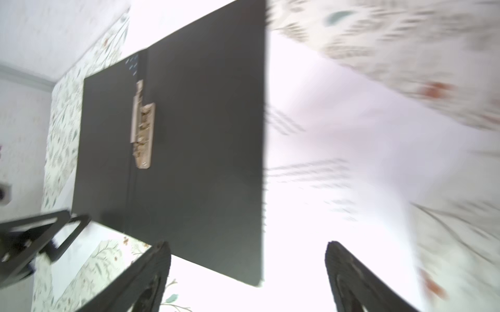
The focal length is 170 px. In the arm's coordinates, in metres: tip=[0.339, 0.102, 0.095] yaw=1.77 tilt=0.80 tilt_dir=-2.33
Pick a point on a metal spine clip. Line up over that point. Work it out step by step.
Metal spine clip: pixel (143, 113)
Where the gripper would land: (290, 222)
Error right in the image ≈ -0.242 m
Error up in the image ≈ 0.144 m
Image right, in the arm's axes = (cos(yaw), sin(yaw)) = (cos(1.77), sin(1.77)) = (-0.198, 0.980)
Image up, in the arm's axes = (-sin(yaw), cos(yaw)) = (-0.980, -0.198)
Move = error right × image right + error up × image up = -0.242 × (-0.198, 0.980) + 0.144 × (-0.980, -0.198) = (-0.093, -0.266) m
Goal = tip + move = (0.339, 0.102) + (-0.093, -0.266) = (0.246, -0.164) m
Length of the move = √((-0.093)² + (-0.266)²) = 0.282 m
Lined up already (within 0.02 m)? 0.282 ≥ 0.02, so no
